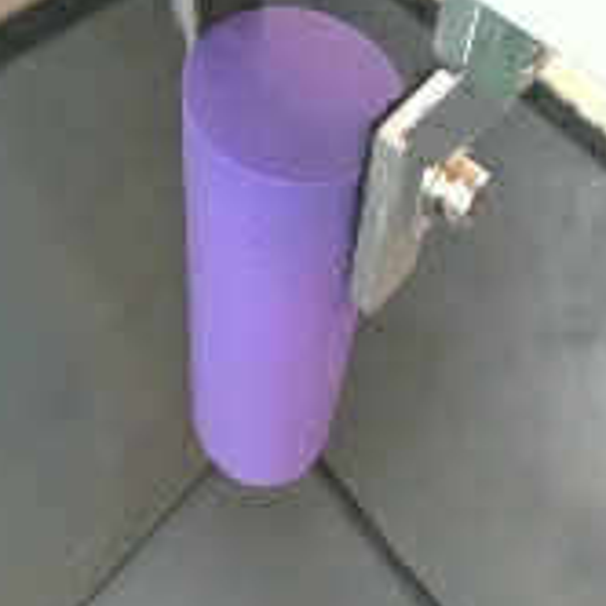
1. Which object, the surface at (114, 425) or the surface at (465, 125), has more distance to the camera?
The surface at (114, 425)
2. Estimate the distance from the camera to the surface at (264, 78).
13.7cm
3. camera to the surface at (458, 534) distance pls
33.3cm
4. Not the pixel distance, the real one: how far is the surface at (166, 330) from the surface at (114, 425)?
5.0cm
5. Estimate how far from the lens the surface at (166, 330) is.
33.3cm
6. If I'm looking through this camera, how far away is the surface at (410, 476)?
34.5cm
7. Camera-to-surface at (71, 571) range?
30.9cm
